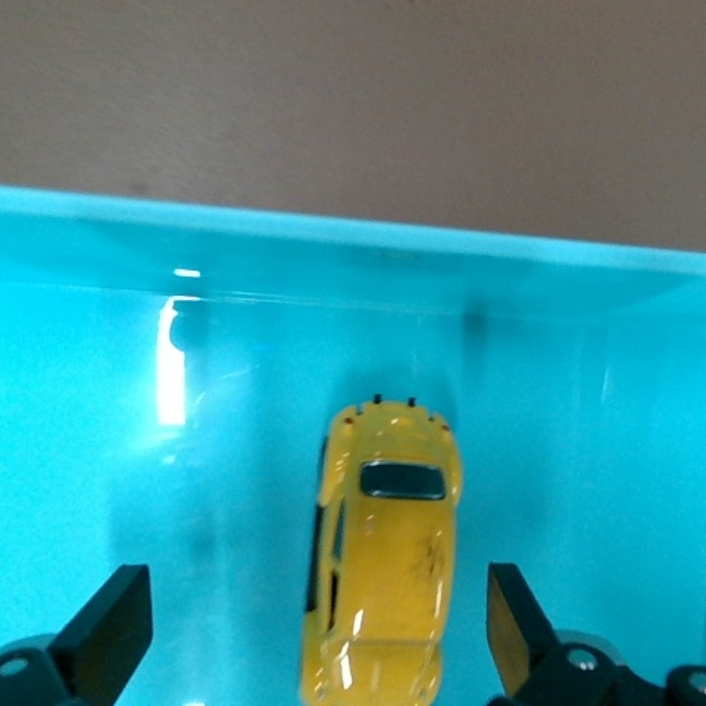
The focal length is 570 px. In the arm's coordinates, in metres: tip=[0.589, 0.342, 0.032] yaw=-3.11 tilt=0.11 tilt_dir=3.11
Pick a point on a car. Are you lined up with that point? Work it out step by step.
Car: pixel (381, 567)
Spot straight below the gripper: (320, 574)
Offset right in the picture: about 0.016 m
Offset up in the picture: about 0.006 m
Picture right, in the arm's axes = (cos(yaw), sin(yaw)) = (cos(-3.11), sin(-3.11)) = (-1.000, -0.032)
Picture up, in the arm's axes = (-sin(yaw), cos(yaw)) = (0.032, -1.000)
Move = offset right * picture right + offset up * picture up = 0.016 * (-1.000, -0.032) + 0.006 * (0.032, -1.000) = (-0.016, -0.007) m
Goal = tip + move = (0.589, 0.342) + (-0.016, -0.007) = (0.573, 0.335) m
Length of the move = sqrt((-0.016)^2 + (-0.007)^2) = 0.017 m
Lined up (within 0.02 m)? 0.017 < 0.02, so yes
